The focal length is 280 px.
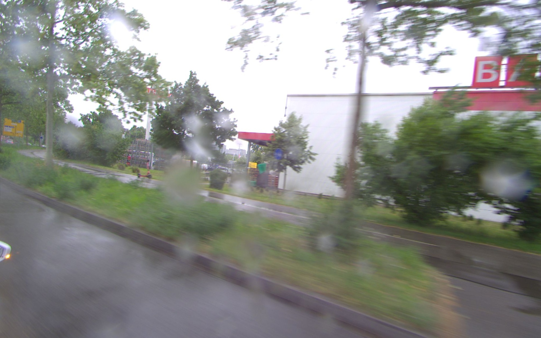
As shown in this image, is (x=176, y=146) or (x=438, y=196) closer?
(x=438, y=196)

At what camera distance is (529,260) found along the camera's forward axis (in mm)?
7489

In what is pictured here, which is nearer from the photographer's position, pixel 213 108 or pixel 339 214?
pixel 339 214

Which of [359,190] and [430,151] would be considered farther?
[359,190]

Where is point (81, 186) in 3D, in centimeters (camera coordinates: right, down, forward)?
(-594, 30, 868)

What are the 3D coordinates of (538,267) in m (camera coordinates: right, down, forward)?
(6.60, 2.16, 6.88)

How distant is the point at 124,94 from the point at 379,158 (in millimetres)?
13052

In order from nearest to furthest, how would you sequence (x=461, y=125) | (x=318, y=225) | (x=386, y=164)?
(x=318, y=225), (x=461, y=125), (x=386, y=164)

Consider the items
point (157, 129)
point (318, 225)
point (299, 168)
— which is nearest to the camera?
point (318, 225)

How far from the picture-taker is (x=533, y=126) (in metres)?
8.51

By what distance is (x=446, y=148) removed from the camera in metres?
9.26

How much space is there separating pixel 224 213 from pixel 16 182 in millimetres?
8763

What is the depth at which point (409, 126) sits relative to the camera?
10.9 m

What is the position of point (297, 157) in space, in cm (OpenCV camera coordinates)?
(189, -138, 2080)

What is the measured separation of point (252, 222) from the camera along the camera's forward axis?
25.3 ft

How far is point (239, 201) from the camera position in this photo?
12.5 m

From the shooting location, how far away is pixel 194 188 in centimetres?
1622

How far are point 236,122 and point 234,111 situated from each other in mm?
1135

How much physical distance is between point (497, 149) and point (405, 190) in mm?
3111

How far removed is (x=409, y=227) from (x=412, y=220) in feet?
3.91

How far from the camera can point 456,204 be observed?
1018 cm

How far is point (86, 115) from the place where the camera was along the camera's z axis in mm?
48240

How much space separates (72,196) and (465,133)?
11.6 m
